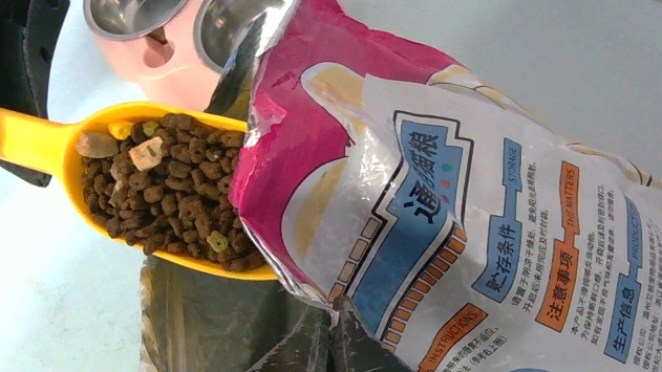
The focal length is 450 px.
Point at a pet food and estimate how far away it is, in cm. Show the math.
Location: (157, 186)
Edges: (157, 121), (178, 254)
Span in pixels = √((178 - 157)² + (254 - 121)²) = 135 px
True span ≈ 5.6 cm
Depth = focal length × true span / span in pixels = 450 × 5.6 / 135 = 18.7 cm
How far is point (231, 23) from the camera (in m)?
0.454
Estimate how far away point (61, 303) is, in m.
0.443
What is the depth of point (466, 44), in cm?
42.3
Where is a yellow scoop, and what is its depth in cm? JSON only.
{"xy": [34, 139], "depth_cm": 18.9}
